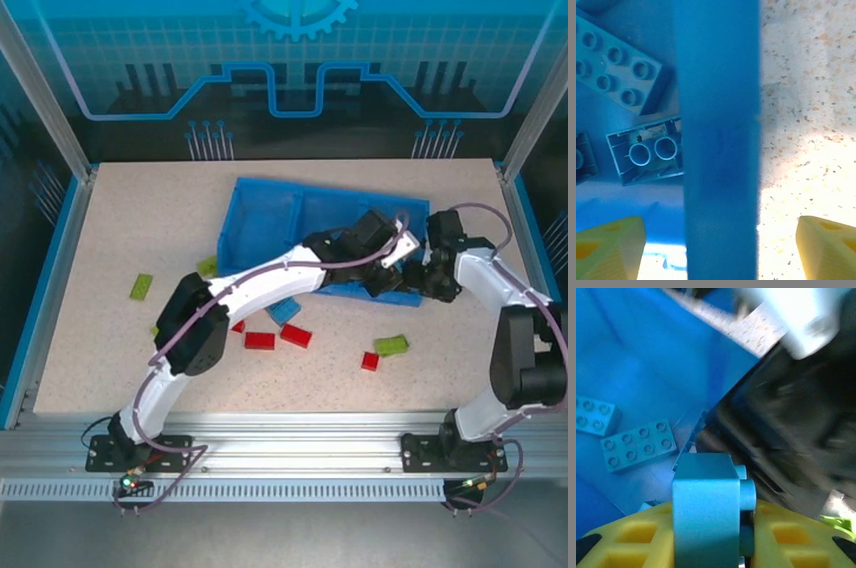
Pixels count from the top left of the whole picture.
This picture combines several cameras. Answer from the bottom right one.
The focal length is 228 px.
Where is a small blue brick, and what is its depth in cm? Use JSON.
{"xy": [704, 489], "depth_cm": 6.3}
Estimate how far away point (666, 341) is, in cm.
17.2
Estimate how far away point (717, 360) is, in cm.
14.5
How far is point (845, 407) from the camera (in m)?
0.073
